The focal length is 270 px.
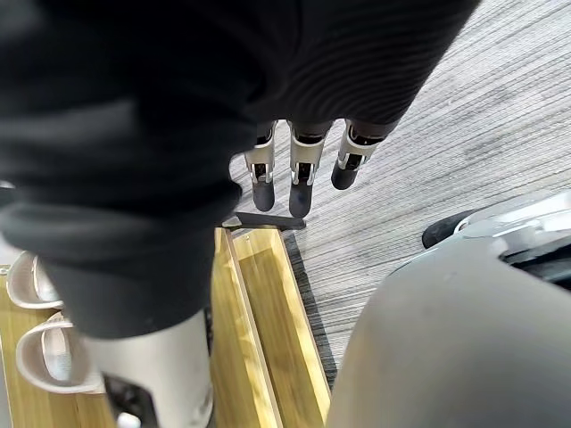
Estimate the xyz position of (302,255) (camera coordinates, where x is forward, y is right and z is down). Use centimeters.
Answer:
(67.0, 6.1, 7.3)

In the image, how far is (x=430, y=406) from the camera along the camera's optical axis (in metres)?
0.071

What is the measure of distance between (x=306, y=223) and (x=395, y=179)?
0.224 m

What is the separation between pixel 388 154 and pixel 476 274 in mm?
509

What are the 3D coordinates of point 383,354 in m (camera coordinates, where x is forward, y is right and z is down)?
(0.094, 0.037, 0.045)

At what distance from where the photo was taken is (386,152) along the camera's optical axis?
0.557 meters

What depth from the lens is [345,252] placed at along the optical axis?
1.989 ft

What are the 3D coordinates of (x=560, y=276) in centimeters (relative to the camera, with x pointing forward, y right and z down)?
(9.9, 10.8, 1.9)

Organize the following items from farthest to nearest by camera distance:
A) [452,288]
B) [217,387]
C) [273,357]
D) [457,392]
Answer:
[273,357]
[217,387]
[452,288]
[457,392]

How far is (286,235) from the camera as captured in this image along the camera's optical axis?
27.28 inches

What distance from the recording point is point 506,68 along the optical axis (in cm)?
45.3

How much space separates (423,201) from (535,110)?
22.2 centimetres

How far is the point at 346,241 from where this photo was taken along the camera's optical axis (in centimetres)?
60.5

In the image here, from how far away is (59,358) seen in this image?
1.009 ft

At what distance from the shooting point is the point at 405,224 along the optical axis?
1.769 feet

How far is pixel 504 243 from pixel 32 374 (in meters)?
0.456

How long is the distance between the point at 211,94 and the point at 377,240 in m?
0.568

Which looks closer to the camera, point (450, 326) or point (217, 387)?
point (450, 326)

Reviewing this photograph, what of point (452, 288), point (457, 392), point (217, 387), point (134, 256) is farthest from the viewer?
point (217, 387)

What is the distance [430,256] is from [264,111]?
0.107 metres

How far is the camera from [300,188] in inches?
7.04

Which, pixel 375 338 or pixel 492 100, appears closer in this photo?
pixel 375 338
